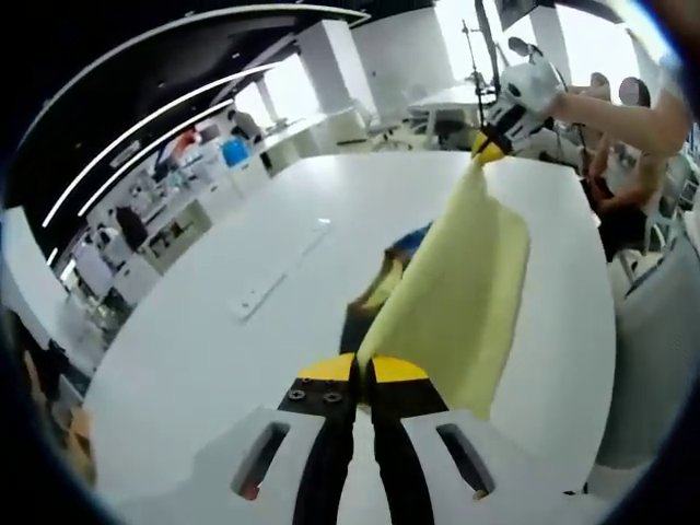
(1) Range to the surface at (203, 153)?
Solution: Somewhere near 180.1 centimeters.
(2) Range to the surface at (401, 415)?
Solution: Somewhere near 6.3 centimeters.
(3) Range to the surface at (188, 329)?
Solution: Somewhere near 40.4 centimeters.
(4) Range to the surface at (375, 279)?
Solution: Somewhere near 36.3 centimeters.
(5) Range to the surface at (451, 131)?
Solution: Somewhere near 210.8 centimeters.
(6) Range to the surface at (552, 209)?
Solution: Somewhere near 35.4 centimeters.
